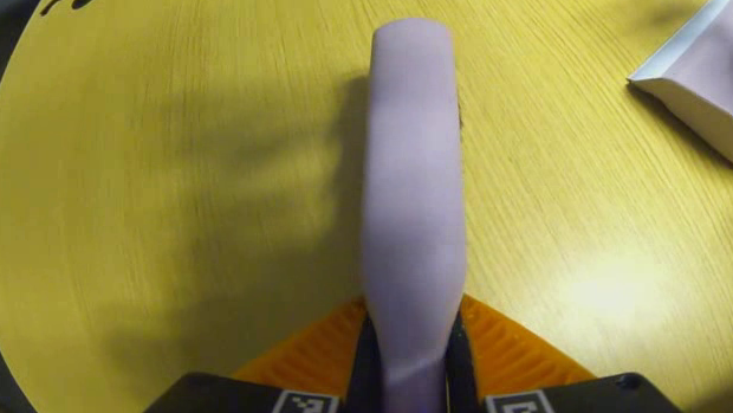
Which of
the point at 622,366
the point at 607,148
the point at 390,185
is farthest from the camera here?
the point at 607,148

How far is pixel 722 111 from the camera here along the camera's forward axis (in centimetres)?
12.2

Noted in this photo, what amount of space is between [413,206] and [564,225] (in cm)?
9.7

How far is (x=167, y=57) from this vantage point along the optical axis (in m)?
0.23

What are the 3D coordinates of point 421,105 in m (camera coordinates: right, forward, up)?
(0.018, 0.116, 0.036)

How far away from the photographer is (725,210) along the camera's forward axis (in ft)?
0.47

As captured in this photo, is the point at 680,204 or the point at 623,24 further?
the point at 623,24

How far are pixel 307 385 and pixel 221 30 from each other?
0.827 feet

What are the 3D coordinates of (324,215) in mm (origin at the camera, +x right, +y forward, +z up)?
(-20, 182, -6)

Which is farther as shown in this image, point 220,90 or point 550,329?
point 220,90

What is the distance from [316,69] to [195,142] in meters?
0.09

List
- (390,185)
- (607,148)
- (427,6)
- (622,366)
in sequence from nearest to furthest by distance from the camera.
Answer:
(390,185) < (622,366) < (607,148) < (427,6)

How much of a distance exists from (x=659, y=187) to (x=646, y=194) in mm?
10

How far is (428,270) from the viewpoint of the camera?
0.341ft

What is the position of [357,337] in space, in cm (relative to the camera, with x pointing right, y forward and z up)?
(-0.4, 11.3, -4.7)

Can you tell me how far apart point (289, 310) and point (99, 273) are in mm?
131

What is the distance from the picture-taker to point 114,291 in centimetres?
18.8

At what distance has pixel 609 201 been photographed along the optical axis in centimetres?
16.0

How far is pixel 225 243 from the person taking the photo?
0.19 metres

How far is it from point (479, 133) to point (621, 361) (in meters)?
0.15

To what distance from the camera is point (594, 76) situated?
177 mm

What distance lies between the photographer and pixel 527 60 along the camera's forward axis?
18.7cm

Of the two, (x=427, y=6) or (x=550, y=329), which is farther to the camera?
(x=427, y=6)
